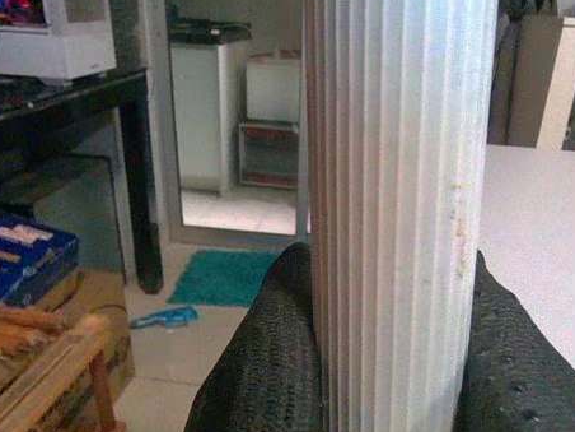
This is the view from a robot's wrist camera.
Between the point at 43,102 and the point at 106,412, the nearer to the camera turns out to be the point at 106,412.
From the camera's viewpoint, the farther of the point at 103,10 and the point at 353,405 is the point at 103,10.
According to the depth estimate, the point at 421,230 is 6 cm from the camera.
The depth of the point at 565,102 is 113 cm.
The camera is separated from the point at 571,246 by 48 cm.
